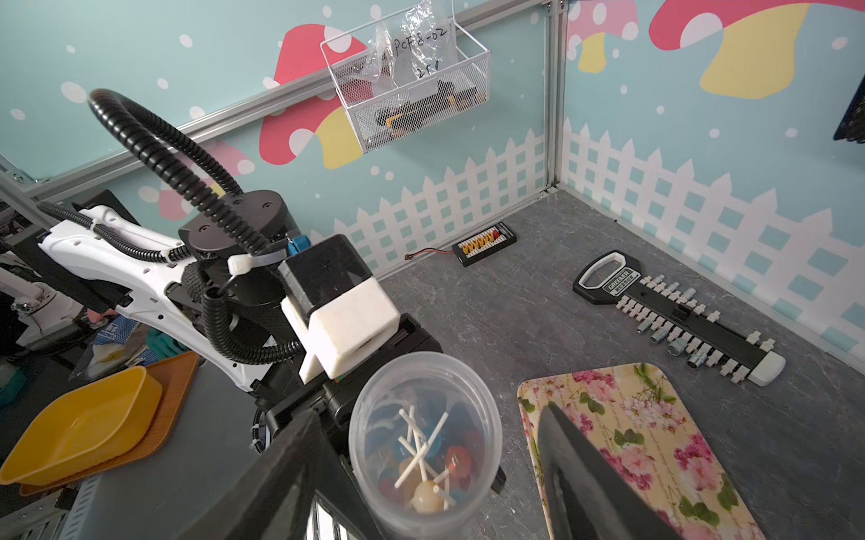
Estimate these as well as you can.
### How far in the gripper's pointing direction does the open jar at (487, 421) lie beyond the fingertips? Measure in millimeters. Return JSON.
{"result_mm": 16}

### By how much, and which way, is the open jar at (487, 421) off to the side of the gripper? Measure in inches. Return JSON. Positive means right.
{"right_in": 0.9}

